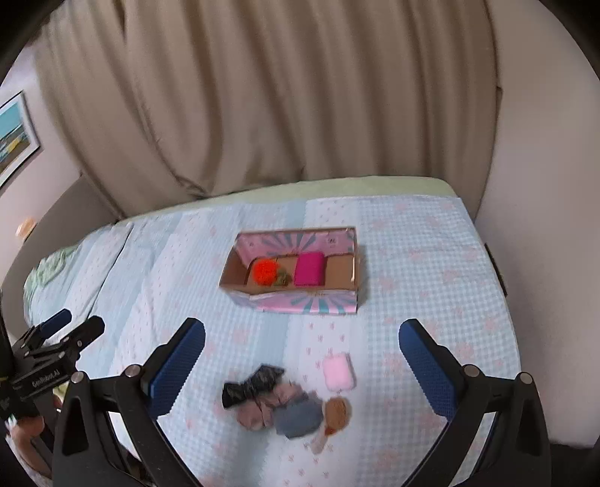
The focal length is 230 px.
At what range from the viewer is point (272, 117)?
0.75m

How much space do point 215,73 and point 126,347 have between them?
39.43 inches

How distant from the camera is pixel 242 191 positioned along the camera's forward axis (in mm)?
964

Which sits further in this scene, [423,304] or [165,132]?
[165,132]

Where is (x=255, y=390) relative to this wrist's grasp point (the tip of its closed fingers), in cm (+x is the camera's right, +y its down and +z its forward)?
(-9.2, 23.6, 27.5)

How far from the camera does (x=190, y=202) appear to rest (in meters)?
1.05

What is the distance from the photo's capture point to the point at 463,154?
0.65 m

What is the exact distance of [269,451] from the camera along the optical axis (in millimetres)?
334

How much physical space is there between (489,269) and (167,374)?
678mm

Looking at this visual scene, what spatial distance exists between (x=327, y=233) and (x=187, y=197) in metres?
0.81

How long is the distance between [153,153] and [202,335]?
1122 millimetres

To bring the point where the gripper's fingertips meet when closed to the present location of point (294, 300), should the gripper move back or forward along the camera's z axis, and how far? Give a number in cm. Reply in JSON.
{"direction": "forward", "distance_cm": 36.8}

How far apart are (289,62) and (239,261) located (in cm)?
68.3

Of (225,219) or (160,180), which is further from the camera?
(160,180)

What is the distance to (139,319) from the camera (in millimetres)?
620

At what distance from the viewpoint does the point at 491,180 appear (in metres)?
0.61

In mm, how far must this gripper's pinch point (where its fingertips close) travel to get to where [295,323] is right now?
415

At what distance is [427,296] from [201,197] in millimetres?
1018

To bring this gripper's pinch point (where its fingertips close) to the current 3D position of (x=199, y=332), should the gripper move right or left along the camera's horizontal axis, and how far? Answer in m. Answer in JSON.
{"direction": "left", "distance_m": 0.052}

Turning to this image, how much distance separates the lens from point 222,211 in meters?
0.88

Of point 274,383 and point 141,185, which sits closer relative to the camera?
point 274,383

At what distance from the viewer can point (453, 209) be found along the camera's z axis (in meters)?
0.62

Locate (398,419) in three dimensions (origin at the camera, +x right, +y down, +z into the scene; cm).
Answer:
(18.7, 31.2, 33.0)

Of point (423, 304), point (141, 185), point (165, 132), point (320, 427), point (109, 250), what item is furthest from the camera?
point (141, 185)

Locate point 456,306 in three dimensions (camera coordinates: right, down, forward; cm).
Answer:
(36.4, 11.9, 43.9)

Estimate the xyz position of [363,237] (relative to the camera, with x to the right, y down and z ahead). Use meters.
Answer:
(0.182, -0.052, 0.642)

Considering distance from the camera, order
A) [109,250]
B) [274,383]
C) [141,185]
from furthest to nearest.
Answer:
[141,185] > [109,250] > [274,383]
